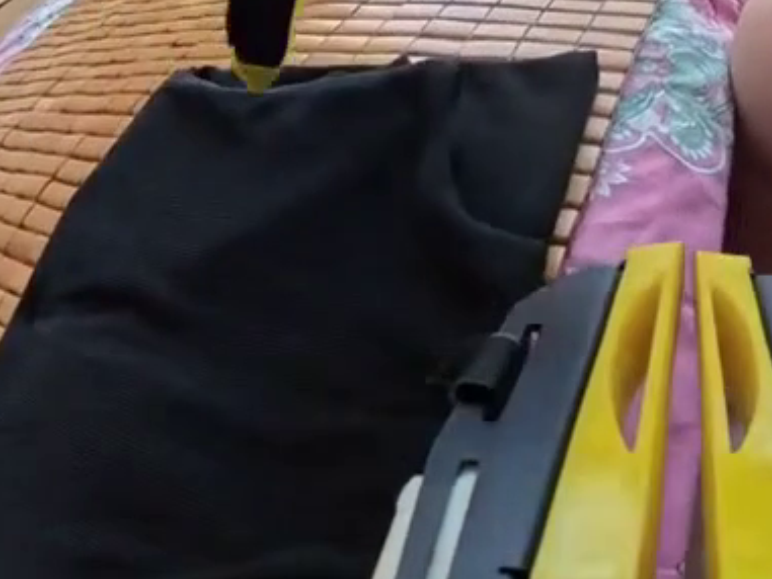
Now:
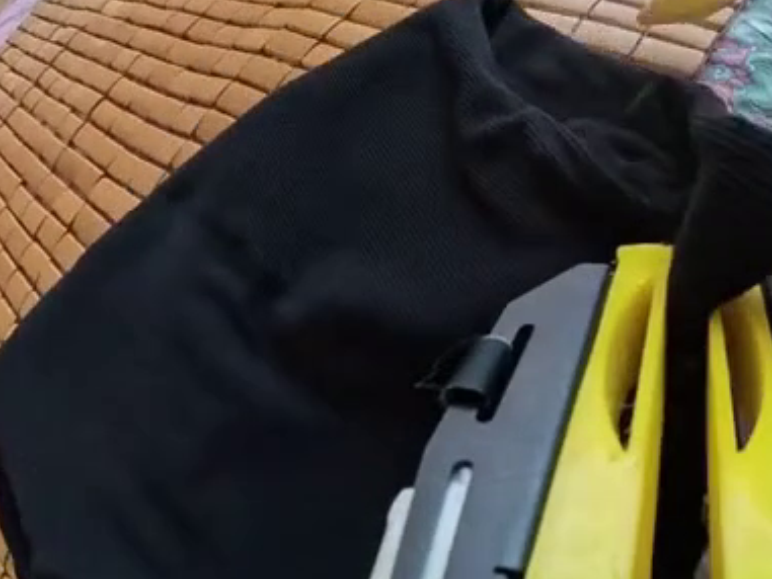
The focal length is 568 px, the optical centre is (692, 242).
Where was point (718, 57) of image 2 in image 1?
[643, 55]
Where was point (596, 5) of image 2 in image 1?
[527, 32]
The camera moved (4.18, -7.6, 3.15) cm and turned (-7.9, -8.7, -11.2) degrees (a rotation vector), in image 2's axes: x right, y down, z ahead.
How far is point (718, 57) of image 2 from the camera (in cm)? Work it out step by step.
Same point in image 1: (643, 55)
Lens distortion: small
Without the rotation = (643, 55) rotated by (7.9, 8.7, 11.2) degrees = (776, -35)
Shift in y = -35 − 57 = -92 px
Pixels from centre = -35 − 242 = -277 px
Depth = (focal length × move down − pixels from centre × move ahead) / shift = (568 × (-7.6) − (-277) × 3.15) / (-92) = (-4316.8 − (-872.55)) / (-92) = -3444.25 / (-92) = 37.4 cm
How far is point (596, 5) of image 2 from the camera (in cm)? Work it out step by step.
Same point in image 1: (527, 32)
Lens distortion: too large to triangulate
Depth ≈ 39.1 cm
